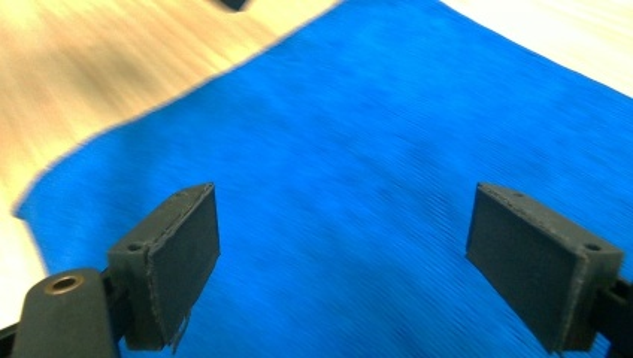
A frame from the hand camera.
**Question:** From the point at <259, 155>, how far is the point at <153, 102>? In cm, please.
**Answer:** Taking depth into account, the point at <259, 155> and the point at <153, 102> are 8.2 centimetres apart.

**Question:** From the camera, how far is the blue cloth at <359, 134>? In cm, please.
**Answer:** The z-distance from the camera to the blue cloth at <359, 134> is 18.0 centimetres.

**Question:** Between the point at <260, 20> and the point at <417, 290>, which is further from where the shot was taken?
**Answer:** Out of the point at <417, 290> and the point at <260, 20>, the one further from the camera is the point at <260, 20>.

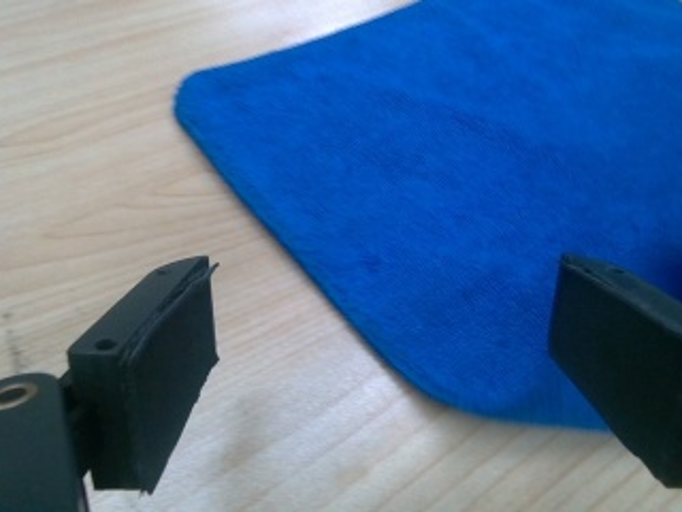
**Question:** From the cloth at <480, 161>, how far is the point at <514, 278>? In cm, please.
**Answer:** Taking depth into account, the cloth at <480, 161> and the point at <514, 278> are 5.7 centimetres apart.

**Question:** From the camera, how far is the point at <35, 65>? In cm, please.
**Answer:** The z-distance from the camera to the point at <35, 65> is 21.3 centimetres.

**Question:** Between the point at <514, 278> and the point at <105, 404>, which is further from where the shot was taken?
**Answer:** Out of the point at <105, 404> and the point at <514, 278>, the one further from the camera is the point at <514, 278>.

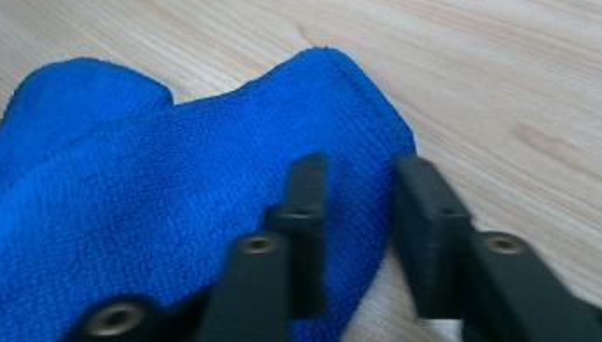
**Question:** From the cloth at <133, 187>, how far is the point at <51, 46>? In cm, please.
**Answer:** Taking depth into account, the cloth at <133, 187> and the point at <51, 46> are 11.3 centimetres apart.

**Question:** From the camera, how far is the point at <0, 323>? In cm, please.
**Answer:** The z-distance from the camera to the point at <0, 323> is 8.1 centimetres.

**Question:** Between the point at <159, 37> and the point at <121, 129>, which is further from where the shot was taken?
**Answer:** Out of the point at <121, 129> and the point at <159, 37>, the one further from the camera is the point at <159, 37>.

